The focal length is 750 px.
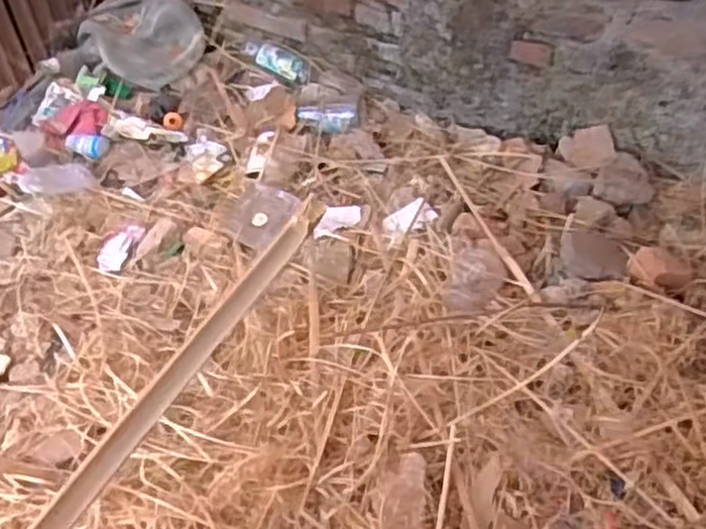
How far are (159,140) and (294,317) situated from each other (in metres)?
0.53

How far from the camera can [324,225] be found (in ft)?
3.88

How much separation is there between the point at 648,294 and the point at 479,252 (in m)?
0.24

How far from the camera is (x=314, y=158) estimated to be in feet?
4.27

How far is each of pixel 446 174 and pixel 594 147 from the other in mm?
269

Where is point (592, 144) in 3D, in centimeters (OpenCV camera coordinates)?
(41.0, -20.6, 128.6)

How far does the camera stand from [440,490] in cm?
86.7

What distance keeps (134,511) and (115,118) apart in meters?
0.82

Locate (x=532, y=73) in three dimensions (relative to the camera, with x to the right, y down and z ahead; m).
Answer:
(0.309, -0.328, 1.291)

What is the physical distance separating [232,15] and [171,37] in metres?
0.14

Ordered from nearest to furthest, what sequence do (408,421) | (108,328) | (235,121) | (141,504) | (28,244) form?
(141,504)
(408,421)
(108,328)
(28,244)
(235,121)

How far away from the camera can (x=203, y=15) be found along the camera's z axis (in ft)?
5.14

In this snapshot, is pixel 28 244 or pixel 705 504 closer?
pixel 705 504

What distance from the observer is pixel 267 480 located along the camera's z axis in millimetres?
844

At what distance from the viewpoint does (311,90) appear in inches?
56.07

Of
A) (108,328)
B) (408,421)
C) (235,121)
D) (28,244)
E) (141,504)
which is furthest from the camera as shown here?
(235,121)

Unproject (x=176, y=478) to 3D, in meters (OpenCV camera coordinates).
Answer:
(-0.202, 0.245, 0.858)

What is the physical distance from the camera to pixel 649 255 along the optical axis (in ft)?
3.48

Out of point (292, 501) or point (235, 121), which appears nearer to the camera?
point (292, 501)

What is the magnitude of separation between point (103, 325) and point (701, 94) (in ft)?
3.22

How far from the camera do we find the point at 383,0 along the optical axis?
1.34 m

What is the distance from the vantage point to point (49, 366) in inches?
39.54

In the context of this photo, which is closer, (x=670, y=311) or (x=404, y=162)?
(x=670, y=311)
